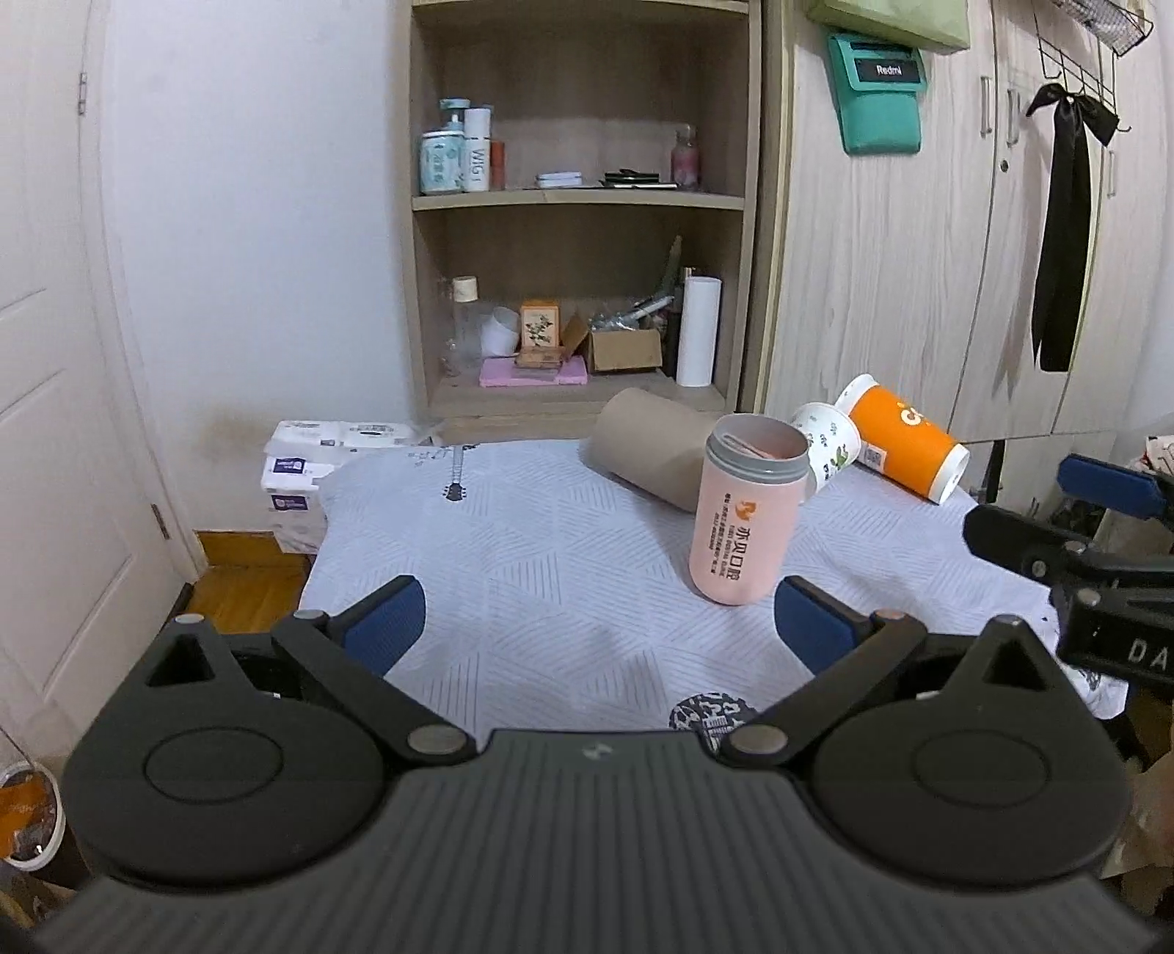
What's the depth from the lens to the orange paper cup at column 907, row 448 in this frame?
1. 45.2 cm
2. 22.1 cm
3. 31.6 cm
1.
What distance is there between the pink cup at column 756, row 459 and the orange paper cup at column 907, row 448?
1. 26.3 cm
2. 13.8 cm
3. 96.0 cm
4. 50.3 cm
1.
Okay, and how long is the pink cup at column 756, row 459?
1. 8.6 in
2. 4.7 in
2.
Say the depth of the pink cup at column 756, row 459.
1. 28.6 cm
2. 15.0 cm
1.
